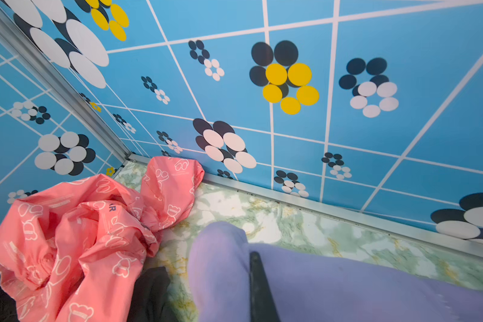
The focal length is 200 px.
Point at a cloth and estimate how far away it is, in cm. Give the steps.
Position in the image: (74, 239)
Endpoints: (24, 198), (142, 264)
Apparent span = √((142 − 24)² + (264 − 198)²) = 135 px
Actual span ≈ 24.1 cm
Depth = focal length × actual span / apparent span = 200 × 24.1 / 135 = 35.7 cm
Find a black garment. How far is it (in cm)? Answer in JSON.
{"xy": [151, 318], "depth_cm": 34.9}
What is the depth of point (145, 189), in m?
0.549
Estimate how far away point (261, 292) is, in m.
0.064
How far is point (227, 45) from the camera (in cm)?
29.6
